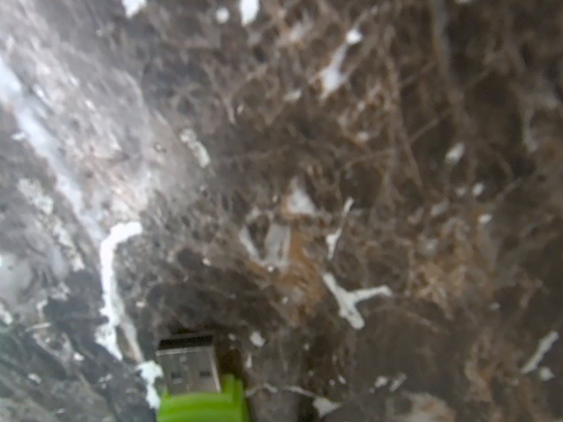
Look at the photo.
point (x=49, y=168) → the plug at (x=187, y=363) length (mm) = 44
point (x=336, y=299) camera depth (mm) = 84
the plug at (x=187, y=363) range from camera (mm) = 79
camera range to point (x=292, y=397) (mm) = 92
